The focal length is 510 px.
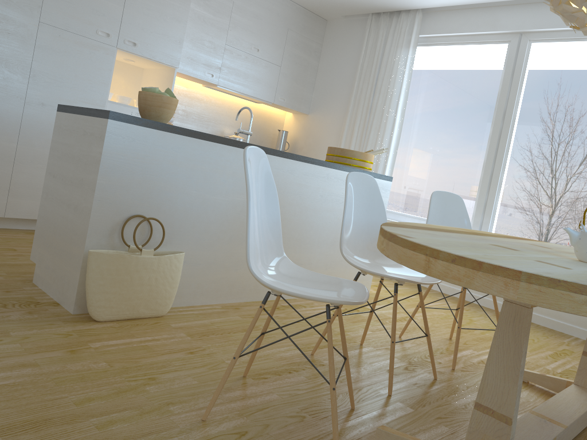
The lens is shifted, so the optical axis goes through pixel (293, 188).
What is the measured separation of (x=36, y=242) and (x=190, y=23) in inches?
111

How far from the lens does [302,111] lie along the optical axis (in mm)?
6063

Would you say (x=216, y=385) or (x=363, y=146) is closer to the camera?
(x=216, y=385)

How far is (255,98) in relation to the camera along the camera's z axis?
18.1 feet

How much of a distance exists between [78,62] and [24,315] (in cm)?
235

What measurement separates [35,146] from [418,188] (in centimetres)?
348

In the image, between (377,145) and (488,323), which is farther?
(377,145)

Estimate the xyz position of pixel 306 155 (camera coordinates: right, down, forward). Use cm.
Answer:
(16, -39, 609)

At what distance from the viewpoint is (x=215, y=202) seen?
281cm

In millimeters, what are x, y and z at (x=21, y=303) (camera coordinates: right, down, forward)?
(-1251, 534, 2334)

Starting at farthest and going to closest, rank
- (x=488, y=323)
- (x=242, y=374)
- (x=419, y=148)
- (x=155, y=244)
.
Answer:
(x=419, y=148) > (x=488, y=323) > (x=155, y=244) > (x=242, y=374)

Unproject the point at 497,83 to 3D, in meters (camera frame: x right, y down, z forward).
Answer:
(1.89, -0.96, 4.69)

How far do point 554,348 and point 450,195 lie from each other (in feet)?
4.49

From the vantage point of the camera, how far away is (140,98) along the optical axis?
2.57 m

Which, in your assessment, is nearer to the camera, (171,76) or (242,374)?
(242,374)

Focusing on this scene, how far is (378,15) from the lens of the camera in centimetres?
556

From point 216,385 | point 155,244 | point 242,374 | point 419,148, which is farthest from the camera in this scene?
point 419,148

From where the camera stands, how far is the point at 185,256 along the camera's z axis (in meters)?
2.73

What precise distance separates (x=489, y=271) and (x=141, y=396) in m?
1.23

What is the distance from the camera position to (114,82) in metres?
4.75

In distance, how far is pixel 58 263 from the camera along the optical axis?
8.15 ft

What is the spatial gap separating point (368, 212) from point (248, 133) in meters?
0.86

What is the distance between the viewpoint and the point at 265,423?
1.68 meters
